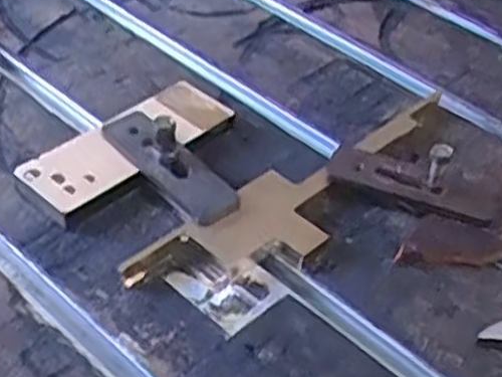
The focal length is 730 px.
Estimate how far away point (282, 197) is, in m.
0.41
